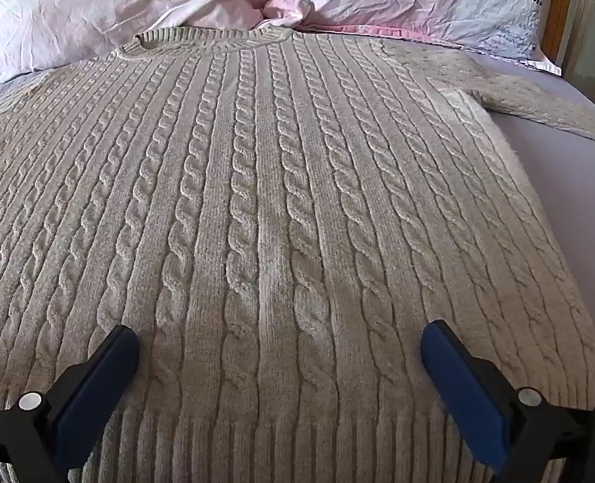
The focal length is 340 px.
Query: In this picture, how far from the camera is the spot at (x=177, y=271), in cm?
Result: 12.3
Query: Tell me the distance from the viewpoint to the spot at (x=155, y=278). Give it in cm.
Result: 12.0
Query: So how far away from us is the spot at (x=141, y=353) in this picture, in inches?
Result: 3.9
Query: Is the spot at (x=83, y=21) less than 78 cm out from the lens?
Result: Yep.
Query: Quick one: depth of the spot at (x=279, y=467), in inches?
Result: 3.1
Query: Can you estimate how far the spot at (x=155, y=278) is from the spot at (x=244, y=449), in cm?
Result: 7.0
